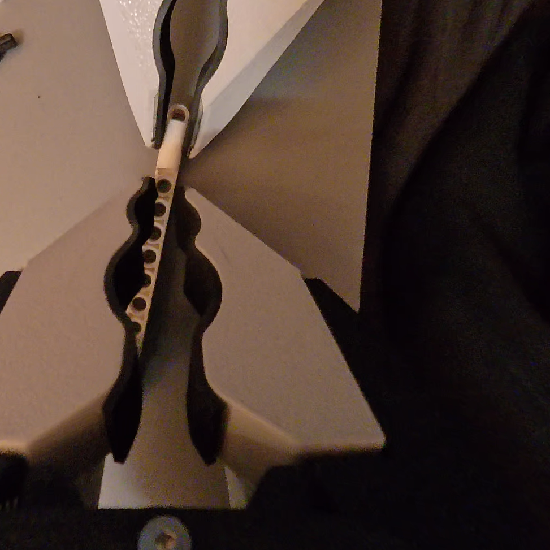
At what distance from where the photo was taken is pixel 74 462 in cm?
6.5

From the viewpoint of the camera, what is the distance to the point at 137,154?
149 millimetres

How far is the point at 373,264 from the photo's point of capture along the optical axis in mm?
235

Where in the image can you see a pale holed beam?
(147,280)

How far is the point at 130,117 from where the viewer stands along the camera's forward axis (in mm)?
148

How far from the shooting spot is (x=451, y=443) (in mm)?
75

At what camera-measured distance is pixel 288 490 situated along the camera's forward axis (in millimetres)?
63

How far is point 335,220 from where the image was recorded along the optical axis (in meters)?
0.17

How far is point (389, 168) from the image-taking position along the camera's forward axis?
0.774 ft
